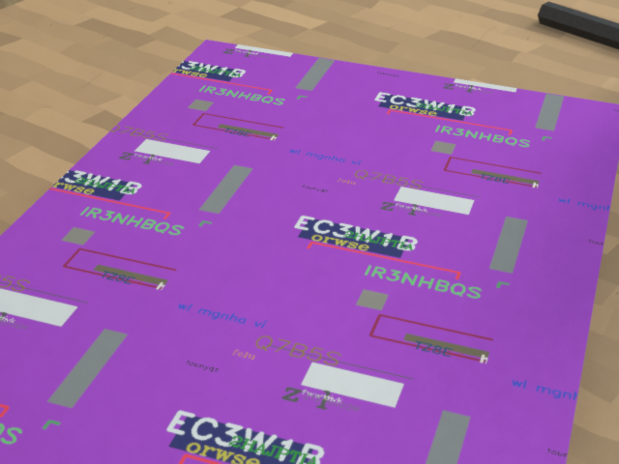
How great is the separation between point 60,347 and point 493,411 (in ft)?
0.315

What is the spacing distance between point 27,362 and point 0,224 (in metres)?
0.086

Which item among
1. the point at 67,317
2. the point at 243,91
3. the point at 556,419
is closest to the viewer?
the point at 556,419

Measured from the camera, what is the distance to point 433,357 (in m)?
0.230

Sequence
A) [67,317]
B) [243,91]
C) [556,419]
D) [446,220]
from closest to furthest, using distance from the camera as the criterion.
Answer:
[556,419]
[67,317]
[446,220]
[243,91]

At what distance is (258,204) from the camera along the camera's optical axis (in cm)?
28.1

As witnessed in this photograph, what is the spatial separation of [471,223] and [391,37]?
0.164 m

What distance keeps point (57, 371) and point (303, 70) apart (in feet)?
0.535

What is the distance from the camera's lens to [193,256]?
0.260 m

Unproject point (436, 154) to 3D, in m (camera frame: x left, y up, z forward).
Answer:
(-0.038, 0.023, 0.306)

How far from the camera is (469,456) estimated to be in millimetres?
205

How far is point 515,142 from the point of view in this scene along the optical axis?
31.2 centimetres

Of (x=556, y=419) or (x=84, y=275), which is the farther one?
(x=84, y=275)

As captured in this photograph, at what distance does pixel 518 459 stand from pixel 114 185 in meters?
0.140

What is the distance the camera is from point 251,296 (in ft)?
0.811

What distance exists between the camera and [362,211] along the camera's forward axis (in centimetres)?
27.9

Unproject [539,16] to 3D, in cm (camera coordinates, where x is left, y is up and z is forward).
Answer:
(-9.6, 9.0, 43.0)

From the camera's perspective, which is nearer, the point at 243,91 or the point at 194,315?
the point at 194,315

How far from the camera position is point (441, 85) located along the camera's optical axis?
344 millimetres

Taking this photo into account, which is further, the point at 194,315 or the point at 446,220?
the point at 446,220

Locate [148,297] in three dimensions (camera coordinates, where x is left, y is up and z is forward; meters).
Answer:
(0.038, -0.016, 0.246)

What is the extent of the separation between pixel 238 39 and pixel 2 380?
0.226 meters

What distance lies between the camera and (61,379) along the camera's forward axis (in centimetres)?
22.2
